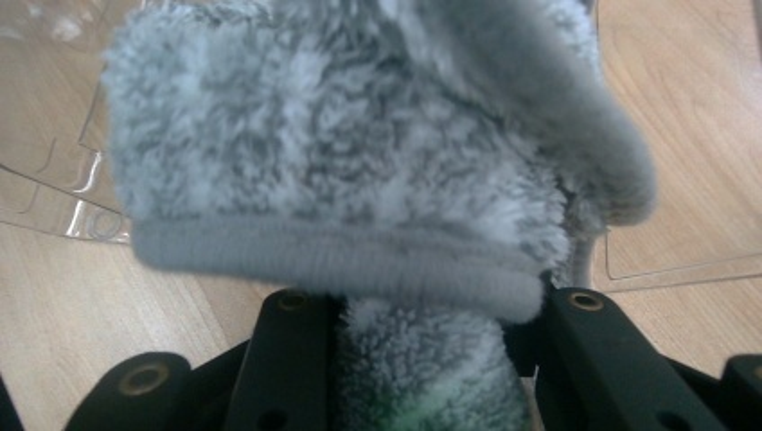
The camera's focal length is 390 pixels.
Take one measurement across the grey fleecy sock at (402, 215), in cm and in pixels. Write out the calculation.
Real span ~ 10.4 cm
Opposite edges: (130, 215), (646, 215)
Span in pixels = 646 - 130 = 516 px
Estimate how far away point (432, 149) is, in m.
0.066
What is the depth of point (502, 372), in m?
0.067
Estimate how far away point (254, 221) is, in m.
0.067
